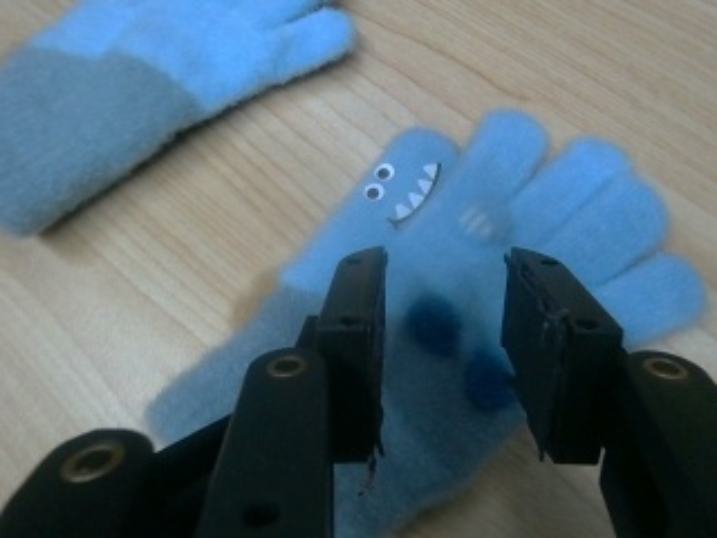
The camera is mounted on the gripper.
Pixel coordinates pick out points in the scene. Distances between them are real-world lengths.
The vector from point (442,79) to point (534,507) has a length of five inches.
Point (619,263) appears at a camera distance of five inches.
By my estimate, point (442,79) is six inches from the camera.
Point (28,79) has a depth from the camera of six inches.
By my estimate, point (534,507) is four inches from the camera.
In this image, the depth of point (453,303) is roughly four inches.
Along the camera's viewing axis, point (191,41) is six inches out.
